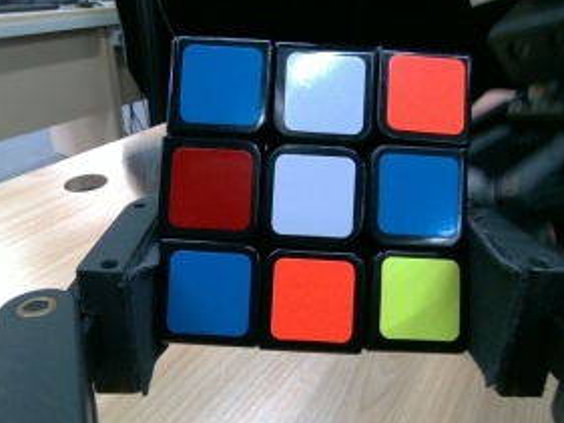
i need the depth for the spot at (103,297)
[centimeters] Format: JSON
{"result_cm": 7.0}

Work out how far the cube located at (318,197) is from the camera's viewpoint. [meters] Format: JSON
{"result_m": 0.085}

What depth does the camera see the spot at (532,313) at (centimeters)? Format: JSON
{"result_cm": 7.1}

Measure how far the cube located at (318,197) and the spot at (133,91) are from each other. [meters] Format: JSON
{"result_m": 2.051}

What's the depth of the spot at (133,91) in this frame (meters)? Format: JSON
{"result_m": 1.941}

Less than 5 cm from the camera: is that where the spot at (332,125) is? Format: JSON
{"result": false}

